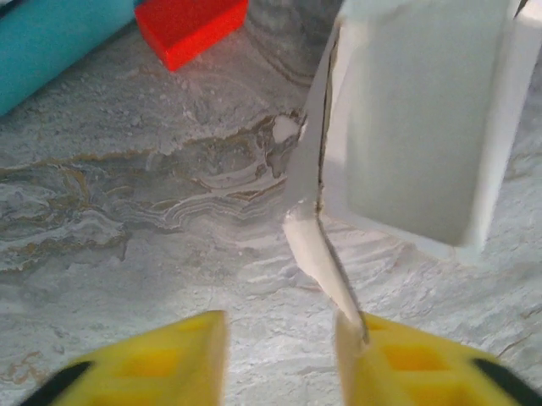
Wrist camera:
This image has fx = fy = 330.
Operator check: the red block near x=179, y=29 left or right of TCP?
Pretty sure it's left.

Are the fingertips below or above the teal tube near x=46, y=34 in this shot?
The fingertips appear below the teal tube near x=46, y=34 in the shot.

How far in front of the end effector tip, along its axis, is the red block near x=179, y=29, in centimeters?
14.0 centimeters in the pointing direction.

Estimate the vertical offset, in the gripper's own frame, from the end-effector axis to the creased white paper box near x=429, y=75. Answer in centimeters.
You'd move 5.2 centimeters up.

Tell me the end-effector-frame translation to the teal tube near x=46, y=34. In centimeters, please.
The gripper should go 12.1 centimeters to the left, 7.8 centimeters up and 12.1 centimeters forward.

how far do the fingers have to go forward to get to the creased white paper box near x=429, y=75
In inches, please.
Roughly 7.8 inches ahead of the tips.

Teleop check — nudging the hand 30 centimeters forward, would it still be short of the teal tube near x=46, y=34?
no

